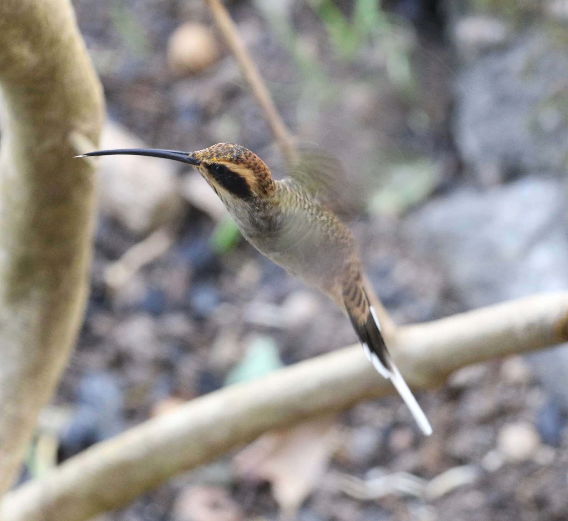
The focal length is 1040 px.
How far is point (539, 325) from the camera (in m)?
0.327
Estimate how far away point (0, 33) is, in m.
0.296
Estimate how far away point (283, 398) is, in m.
0.387
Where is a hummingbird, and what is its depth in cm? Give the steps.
Pixel: (295, 239)
Edges: (207, 149), (431, 430)
Apparent size = √((431 - 207)² + (430 - 149)²) = 359 px
Actual size ≈ 10.2 cm
Distance from the camera = focal length · actual size / apparent size = 1040 · 10.2 / 359 = 29.5 cm
